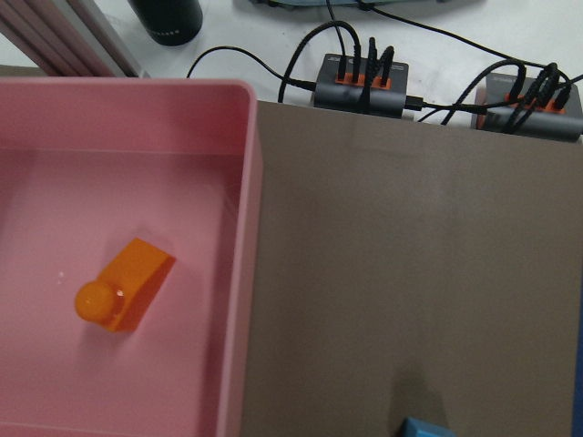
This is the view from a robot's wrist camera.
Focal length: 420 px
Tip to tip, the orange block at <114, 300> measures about 6.2 cm.
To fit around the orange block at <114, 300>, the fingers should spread 4.0 cm.
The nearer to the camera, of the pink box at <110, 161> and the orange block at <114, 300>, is the orange block.
